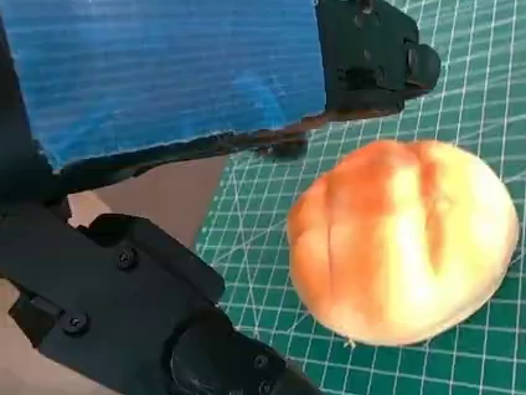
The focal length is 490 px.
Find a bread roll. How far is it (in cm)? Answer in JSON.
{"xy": [403, 241], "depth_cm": 14.5}
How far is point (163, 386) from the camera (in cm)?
8.9
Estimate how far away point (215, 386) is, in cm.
9.3
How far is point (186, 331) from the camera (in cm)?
9.0
